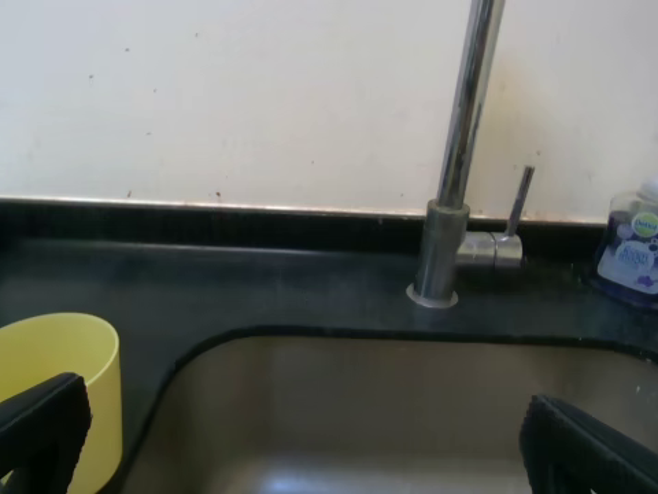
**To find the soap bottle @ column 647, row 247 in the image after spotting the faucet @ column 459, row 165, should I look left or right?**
right

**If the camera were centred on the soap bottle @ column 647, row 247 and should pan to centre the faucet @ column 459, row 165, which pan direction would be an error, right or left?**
right

